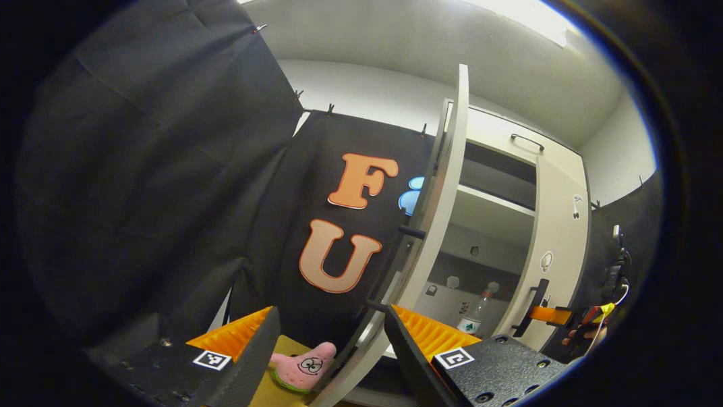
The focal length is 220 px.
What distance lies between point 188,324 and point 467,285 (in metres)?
0.984

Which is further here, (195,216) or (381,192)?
(381,192)

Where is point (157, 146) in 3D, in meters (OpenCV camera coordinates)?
(-0.514, -0.171, 0.346)

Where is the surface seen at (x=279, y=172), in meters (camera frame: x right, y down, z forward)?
(-0.369, -0.162, 0.919)

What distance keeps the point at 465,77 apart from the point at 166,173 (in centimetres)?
72.5

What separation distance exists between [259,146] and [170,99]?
1.482ft

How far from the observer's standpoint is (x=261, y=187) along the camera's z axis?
0.813 meters

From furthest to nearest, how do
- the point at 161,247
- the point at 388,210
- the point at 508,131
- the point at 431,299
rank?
the point at 388,210 > the point at 431,299 > the point at 508,131 > the point at 161,247

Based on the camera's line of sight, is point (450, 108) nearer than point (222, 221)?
Yes

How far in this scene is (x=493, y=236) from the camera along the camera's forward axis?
64.4 centimetres

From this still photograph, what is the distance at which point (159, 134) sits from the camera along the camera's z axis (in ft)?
1.115

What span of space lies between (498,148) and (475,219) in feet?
0.789

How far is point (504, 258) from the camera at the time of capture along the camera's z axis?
0.611 meters

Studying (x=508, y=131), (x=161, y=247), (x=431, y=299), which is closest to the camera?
(x=161, y=247)

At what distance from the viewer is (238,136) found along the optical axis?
2.135ft

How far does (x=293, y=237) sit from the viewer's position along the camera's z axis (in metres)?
0.848

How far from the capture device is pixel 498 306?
553 millimetres

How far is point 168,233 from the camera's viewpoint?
42.8 cm

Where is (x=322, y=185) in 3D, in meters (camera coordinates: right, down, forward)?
(-0.172, -0.091, 0.932)

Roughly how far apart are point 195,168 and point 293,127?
658mm

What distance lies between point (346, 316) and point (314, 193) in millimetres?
594

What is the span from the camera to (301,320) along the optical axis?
2.339 ft
